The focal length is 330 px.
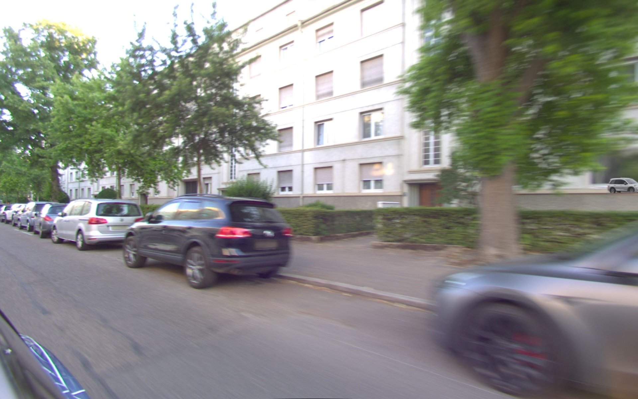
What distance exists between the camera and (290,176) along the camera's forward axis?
77.6ft

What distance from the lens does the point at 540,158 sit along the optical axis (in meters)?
9.06

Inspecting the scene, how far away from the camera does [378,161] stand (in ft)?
61.6

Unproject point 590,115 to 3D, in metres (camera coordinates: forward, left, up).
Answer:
(7.05, -5.89, 1.70)

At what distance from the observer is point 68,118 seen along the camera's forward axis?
66.8ft

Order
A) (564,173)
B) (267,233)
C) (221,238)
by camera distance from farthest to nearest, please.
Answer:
(564,173) > (267,233) > (221,238)

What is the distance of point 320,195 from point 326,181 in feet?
3.16

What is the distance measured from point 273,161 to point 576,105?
19.5 meters

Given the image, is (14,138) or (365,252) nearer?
(365,252)

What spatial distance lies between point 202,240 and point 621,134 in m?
8.79

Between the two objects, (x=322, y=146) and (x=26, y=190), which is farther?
(x=26, y=190)

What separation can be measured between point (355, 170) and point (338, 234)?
7.09 metres

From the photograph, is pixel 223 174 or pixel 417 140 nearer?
pixel 417 140

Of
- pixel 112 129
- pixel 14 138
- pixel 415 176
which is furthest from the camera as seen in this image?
pixel 14 138

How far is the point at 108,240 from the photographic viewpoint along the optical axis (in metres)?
10.6

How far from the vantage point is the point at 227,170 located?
95.2 feet

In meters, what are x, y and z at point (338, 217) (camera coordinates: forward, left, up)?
(13.66, -1.01, -0.76)

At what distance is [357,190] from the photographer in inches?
777

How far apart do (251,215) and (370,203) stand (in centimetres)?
1368

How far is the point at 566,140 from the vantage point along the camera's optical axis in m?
7.66

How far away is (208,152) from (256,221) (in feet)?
41.2

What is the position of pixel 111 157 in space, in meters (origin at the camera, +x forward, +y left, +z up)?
(20.43, 12.47, 2.43)

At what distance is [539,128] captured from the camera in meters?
7.84
